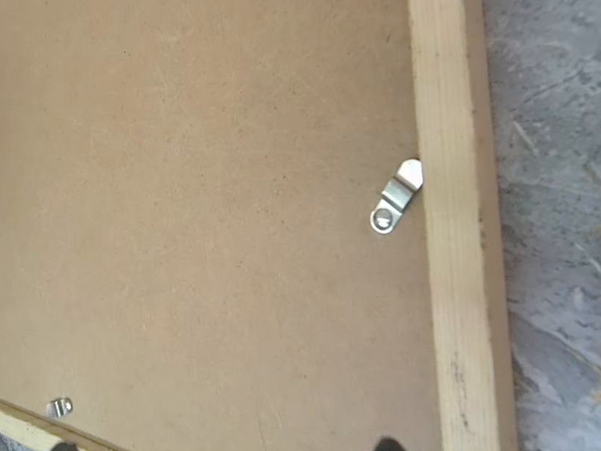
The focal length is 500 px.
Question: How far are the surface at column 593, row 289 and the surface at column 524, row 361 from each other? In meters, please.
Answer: 0.026

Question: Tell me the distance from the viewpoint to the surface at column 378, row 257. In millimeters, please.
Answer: 160

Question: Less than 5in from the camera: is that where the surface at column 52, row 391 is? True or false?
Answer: false

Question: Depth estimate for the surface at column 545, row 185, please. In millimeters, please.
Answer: 143

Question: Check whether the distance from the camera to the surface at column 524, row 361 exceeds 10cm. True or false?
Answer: true

